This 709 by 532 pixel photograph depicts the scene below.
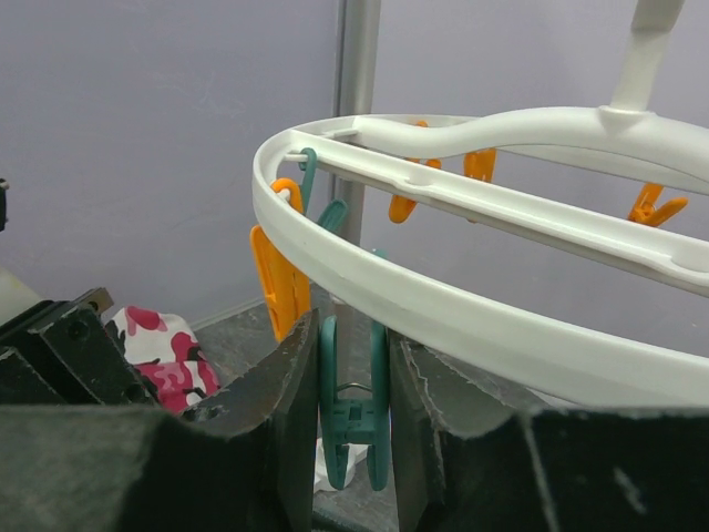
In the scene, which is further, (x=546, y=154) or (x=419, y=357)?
(x=546, y=154)

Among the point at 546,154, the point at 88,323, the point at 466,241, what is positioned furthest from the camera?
the point at 466,241

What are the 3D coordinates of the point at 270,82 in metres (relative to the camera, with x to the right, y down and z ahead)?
(-0.130, -0.285, 0.744)

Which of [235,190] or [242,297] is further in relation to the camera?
[242,297]

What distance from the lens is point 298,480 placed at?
89 mm

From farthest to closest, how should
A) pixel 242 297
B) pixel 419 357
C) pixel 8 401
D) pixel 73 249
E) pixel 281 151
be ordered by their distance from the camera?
pixel 242 297
pixel 73 249
pixel 281 151
pixel 8 401
pixel 419 357

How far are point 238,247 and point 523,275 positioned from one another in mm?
478

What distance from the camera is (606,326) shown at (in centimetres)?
62.2

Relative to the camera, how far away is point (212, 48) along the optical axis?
2.170ft

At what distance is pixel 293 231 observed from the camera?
14.9 centimetres

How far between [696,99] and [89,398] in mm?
591

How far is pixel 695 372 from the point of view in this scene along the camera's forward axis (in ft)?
0.32

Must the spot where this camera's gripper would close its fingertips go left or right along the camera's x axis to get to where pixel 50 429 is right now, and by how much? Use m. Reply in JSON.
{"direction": "left", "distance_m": 0.021}

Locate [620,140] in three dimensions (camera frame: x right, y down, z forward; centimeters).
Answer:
(12.2, -5.7, 21.6)

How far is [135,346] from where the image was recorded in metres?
0.66

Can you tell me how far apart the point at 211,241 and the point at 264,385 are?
75.4 cm

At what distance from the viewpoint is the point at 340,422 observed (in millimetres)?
128

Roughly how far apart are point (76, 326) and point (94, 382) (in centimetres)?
2.3

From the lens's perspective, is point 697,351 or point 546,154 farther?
point 697,351

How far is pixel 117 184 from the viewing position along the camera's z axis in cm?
66.2

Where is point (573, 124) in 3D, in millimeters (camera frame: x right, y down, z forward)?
(102, -66, 221)

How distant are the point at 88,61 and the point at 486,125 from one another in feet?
1.75

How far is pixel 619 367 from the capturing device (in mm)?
103

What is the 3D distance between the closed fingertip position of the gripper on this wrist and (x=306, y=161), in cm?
9.8

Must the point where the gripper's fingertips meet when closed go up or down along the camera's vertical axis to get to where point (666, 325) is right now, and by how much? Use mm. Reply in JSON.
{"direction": "down", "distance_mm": 54}

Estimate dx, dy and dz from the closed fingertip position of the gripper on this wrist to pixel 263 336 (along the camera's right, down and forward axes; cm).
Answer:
(-14.5, 9.5, 61.3)

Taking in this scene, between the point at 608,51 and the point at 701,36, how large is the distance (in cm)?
8.9
